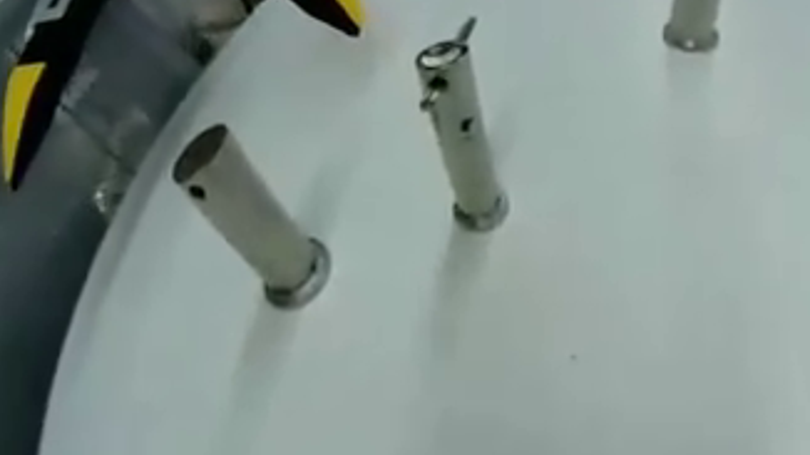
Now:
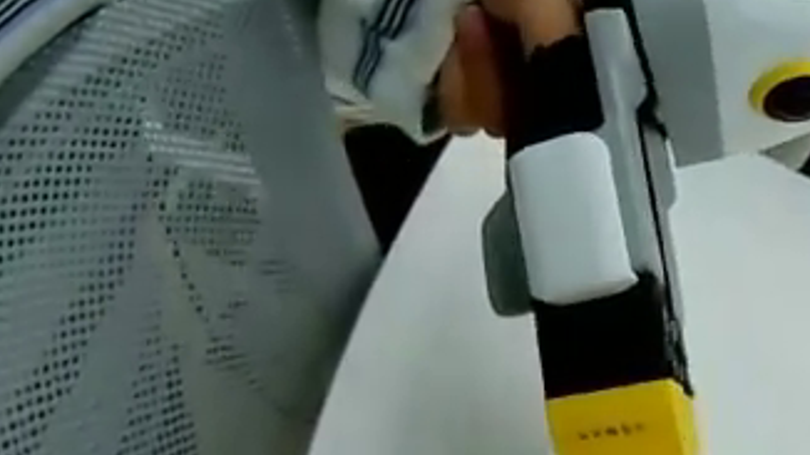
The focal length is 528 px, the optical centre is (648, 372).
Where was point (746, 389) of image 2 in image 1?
[509, 36]
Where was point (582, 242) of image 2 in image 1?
out of view
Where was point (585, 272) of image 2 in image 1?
out of view
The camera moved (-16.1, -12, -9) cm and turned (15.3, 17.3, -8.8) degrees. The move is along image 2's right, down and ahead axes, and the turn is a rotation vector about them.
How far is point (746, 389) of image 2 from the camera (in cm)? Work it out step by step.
Match in image 1: (509, 36)
Lens distortion: too large to triangulate
Depth by eye ≈ 29.9 cm
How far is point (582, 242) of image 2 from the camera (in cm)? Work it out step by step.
Match in image 1: out of view, so can't triangulate
Depth by eye ≈ 9.5 cm
